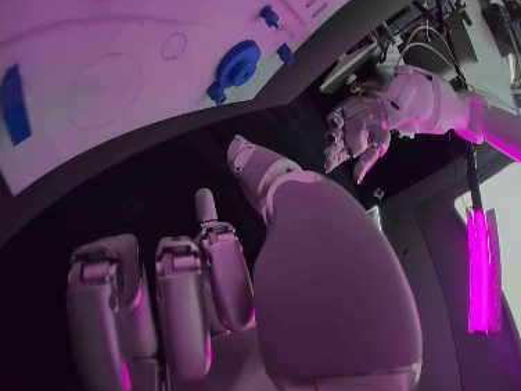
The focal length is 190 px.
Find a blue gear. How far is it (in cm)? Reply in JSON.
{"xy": [236, 65], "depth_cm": 19.0}
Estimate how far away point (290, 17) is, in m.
0.179
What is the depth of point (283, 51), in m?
0.239
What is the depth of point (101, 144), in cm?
14.4
